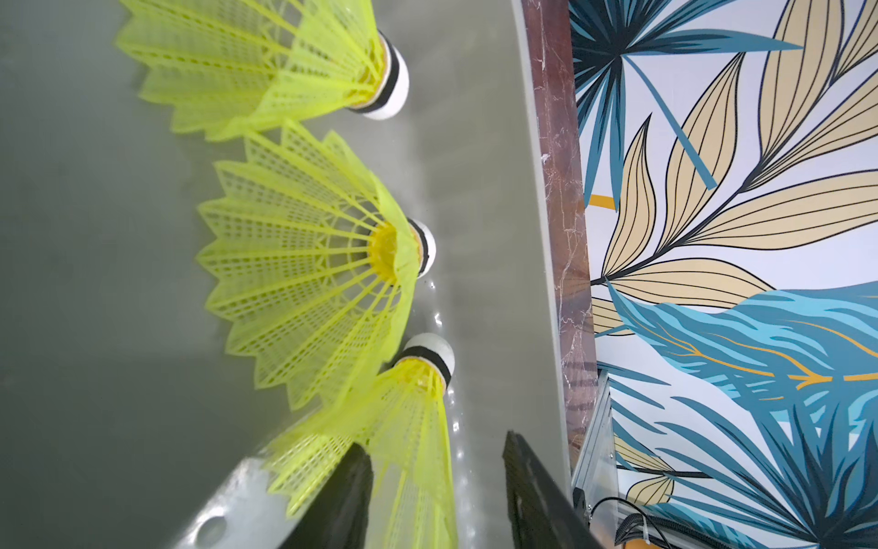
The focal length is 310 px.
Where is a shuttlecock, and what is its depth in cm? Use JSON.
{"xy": [196, 39], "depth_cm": 8.1}
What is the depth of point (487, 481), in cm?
18.6
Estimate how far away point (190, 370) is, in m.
0.085
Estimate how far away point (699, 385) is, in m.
0.468
